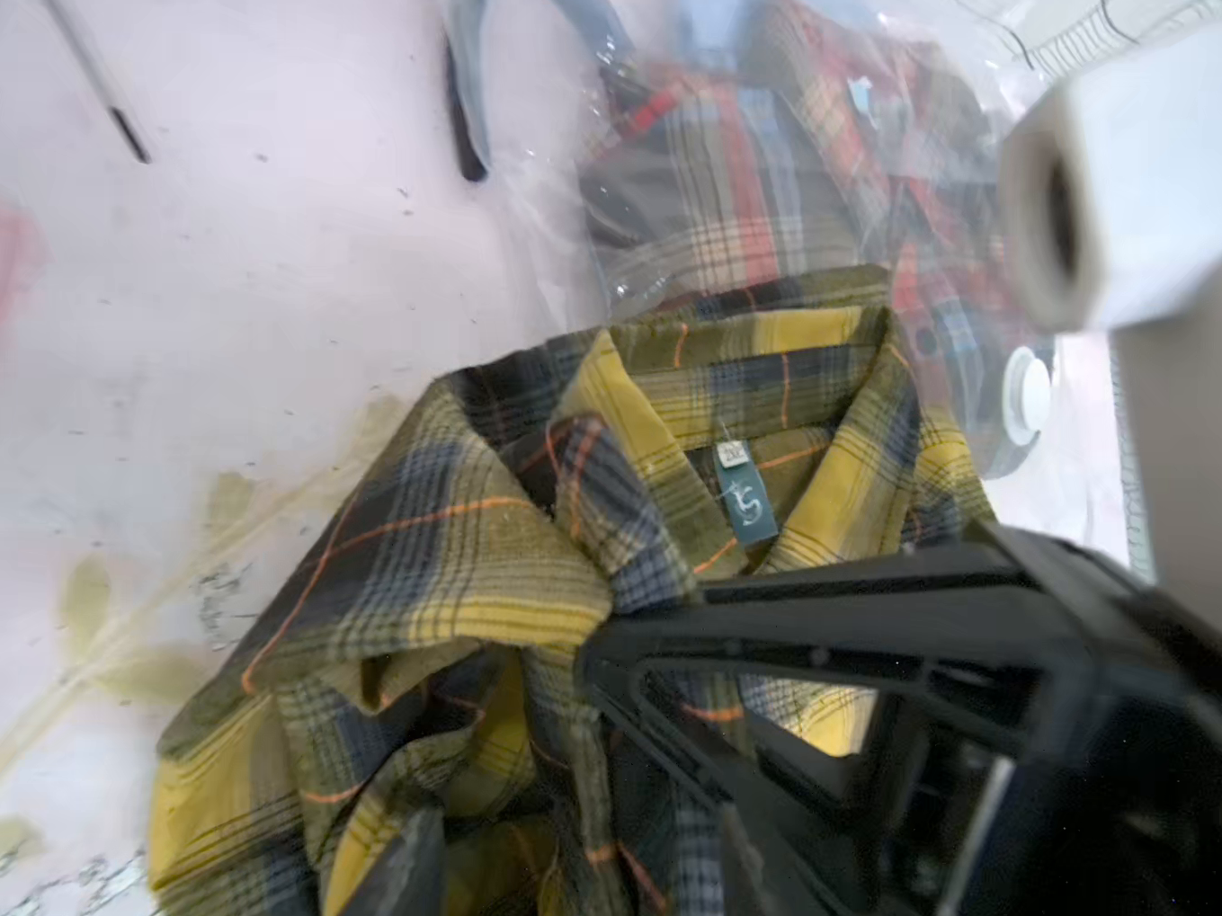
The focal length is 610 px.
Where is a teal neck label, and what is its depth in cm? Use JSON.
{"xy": [749, 502], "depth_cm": 21.5}
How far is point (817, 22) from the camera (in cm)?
28.5
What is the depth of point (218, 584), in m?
0.191
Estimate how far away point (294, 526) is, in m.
0.204
